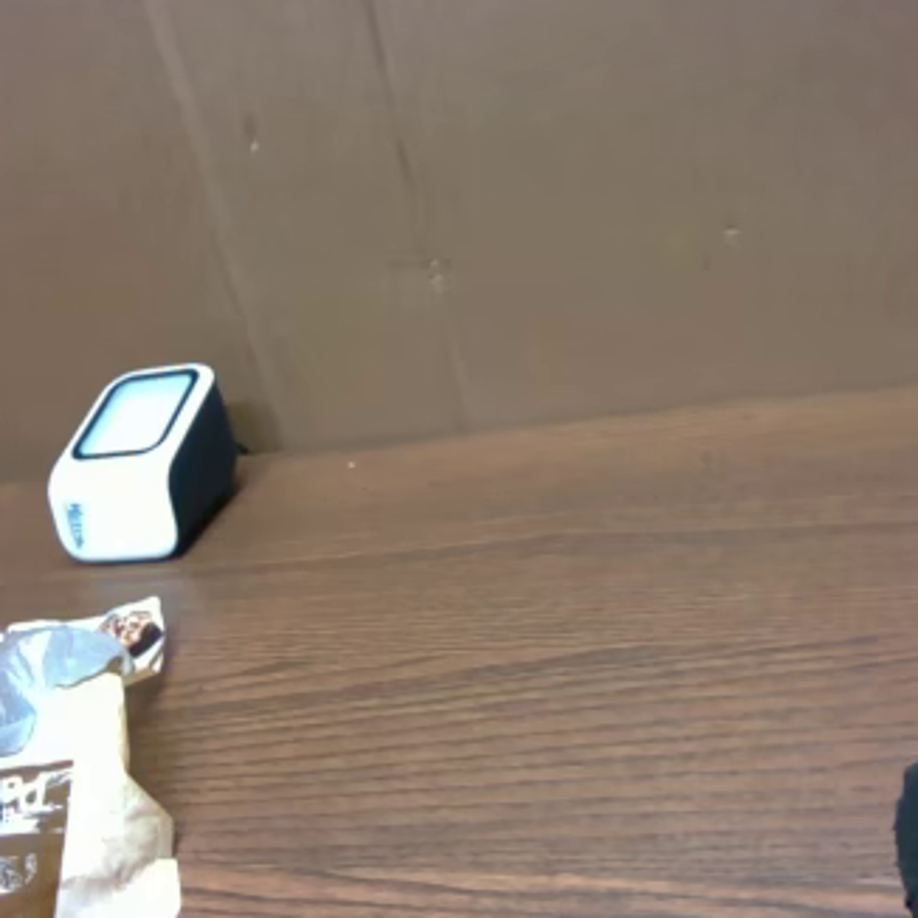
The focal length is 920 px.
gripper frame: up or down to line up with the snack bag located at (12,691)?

Down.

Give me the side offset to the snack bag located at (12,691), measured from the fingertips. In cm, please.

19.7 centimeters left.

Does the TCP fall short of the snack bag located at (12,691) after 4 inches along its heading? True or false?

True.

